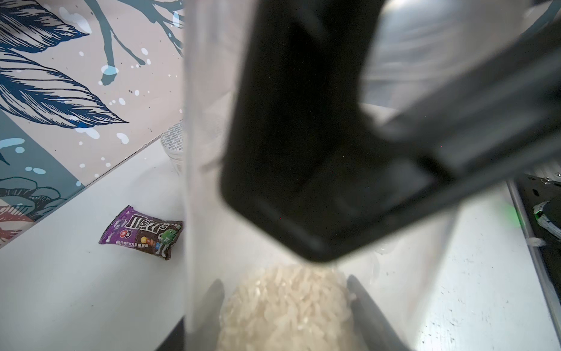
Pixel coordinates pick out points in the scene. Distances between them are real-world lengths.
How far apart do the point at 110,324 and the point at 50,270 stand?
13.9 centimetres

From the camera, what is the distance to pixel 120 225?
1.041 feet

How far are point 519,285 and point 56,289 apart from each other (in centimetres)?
60.0

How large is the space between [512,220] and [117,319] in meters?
0.568

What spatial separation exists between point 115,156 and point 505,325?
70.1 centimetres

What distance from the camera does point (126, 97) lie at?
0.457m

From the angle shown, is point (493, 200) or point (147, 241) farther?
point (493, 200)

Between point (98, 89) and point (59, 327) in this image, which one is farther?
point (98, 89)

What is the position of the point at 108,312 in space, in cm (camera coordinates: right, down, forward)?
(-21.2, 15.8, 25.5)

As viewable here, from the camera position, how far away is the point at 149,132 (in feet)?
1.703

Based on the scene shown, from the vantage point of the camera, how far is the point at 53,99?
36.0 centimetres

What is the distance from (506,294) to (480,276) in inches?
1.02

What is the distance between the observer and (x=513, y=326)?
0.748ft

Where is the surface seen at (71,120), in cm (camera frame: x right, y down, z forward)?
(-39.9, -9.9, 38.8)

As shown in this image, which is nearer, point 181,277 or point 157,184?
point 181,277

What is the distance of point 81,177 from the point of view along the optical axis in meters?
0.421

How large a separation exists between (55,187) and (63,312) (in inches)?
9.82

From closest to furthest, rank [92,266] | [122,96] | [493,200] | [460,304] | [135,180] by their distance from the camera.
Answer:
1. [460,304]
2. [92,266]
3. [493,200]
4. [135,180]
5. [122,96]

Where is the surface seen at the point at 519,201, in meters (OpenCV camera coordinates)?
(0.397, 0.040, 0.334)

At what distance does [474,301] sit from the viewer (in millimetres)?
245

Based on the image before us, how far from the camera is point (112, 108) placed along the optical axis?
1.440ft

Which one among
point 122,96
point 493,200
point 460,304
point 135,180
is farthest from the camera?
point 122,96

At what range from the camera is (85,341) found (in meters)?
0.237
